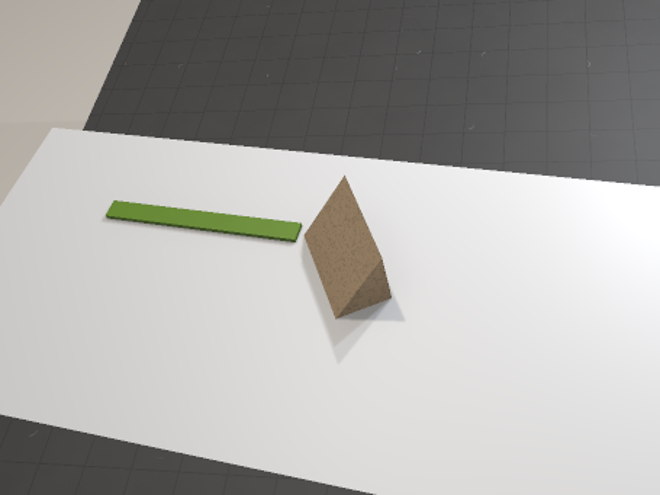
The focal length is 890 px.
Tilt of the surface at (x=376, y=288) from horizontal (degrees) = 90
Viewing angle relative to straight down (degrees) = 39
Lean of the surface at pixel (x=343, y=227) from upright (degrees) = 42
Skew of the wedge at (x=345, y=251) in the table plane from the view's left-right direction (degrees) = 73
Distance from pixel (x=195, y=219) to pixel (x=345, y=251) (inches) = 7
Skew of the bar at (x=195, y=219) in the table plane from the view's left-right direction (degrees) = 17
